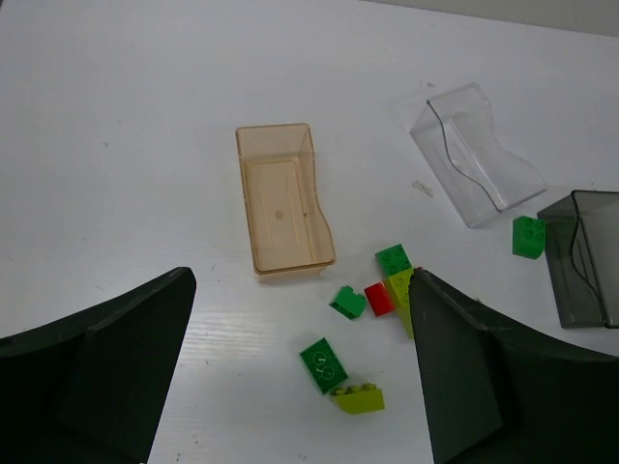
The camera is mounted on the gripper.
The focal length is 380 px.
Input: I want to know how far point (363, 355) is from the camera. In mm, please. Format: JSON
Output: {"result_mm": 412}
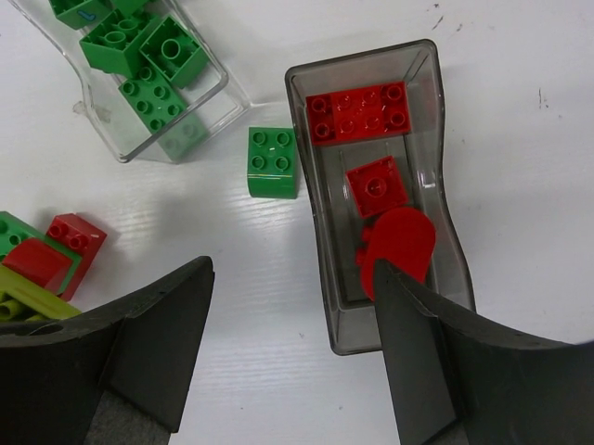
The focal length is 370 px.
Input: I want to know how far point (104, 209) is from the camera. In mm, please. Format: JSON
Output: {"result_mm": 276}
